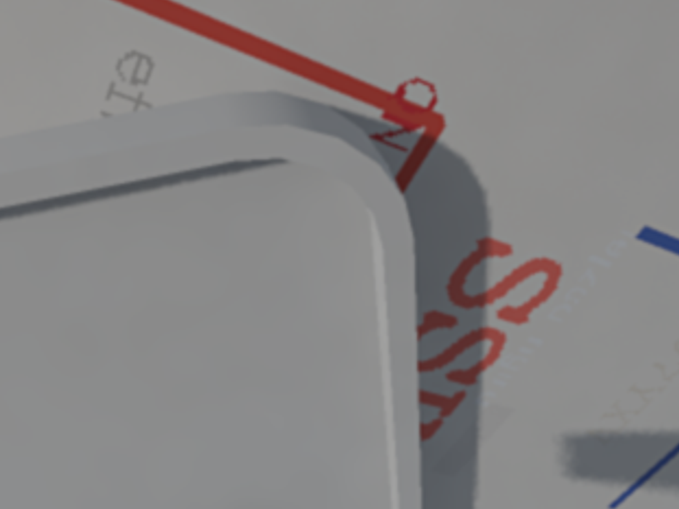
- Where along the depth axis is the tray at 38,396, counting from the camera in centimeters? Format: JSON
- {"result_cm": 13.4}
- Judging from the image, how far is the tray at 38,396 from point 136,394 in centimeters? Format: JSON
- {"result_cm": 1.8}
- Find the distance between point 363,261 and the camera. Answer in centimeters. Format: JSON
- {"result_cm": 13.1}
- Could you tell me how far apart point 363,261 and point 450,444 really are in centimeters? Format: JSON
- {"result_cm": 6.2}
- Need depth of point 215,365 from the camera. Answer in centimeters. Format: JSON
- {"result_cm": 13.8}
- Of point 450,444 and point 9,287, which sits deeper in the scene? Format: JSON
- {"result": "point 450,444"}
- Point 256,9 is less than 4.3 centimeters from camera, true? Format: JSON
- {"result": false}
- How far apart, point to point, are point 256,9 and point 9,287 in centimeters? Format: JSON
- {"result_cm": 5.9}
